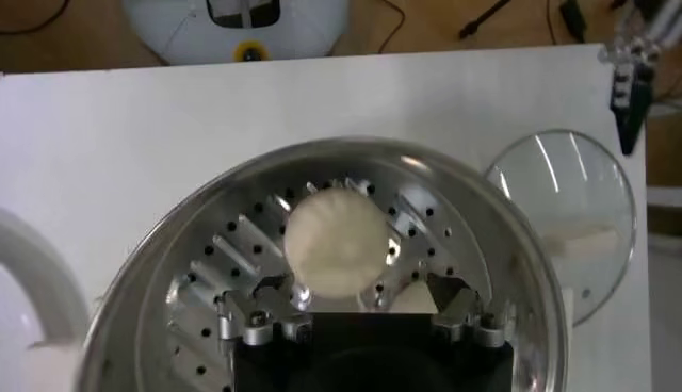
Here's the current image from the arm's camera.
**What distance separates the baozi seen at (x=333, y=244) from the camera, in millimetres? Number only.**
227

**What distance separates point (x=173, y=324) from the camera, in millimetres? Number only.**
240

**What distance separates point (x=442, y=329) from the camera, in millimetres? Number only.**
147

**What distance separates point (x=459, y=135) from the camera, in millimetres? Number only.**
458

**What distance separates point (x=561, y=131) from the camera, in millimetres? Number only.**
493

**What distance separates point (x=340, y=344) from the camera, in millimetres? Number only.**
143

